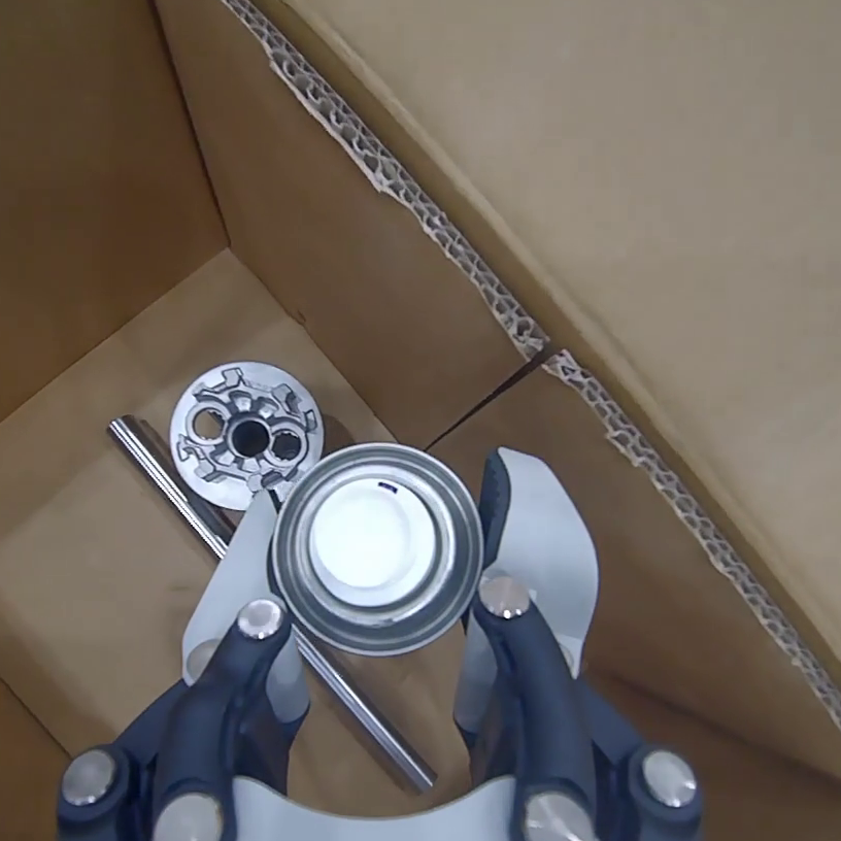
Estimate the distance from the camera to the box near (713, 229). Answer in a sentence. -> The box near (713, 229) has a depth from the camera of 3.3 inches.
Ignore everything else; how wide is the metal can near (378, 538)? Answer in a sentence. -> The metal can near (378, 538) is approximately 1.6 inches in width.
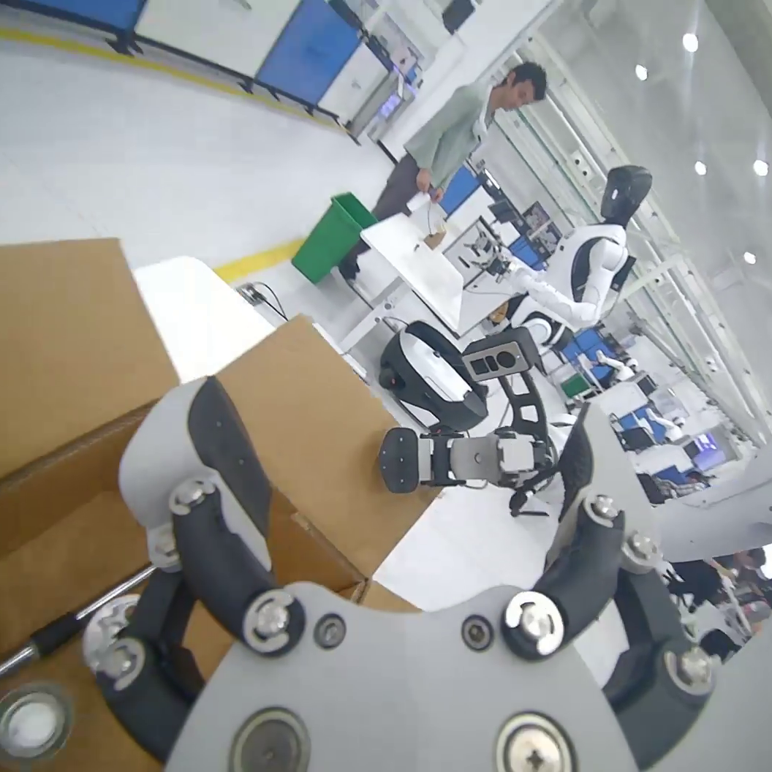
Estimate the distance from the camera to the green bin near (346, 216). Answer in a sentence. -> The green bin near (346, 216) has a depth from the camera of 70.2 inches.
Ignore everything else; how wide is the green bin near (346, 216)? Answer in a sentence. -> The green bin near (346, 216) is approximately 8.3 inches in width.
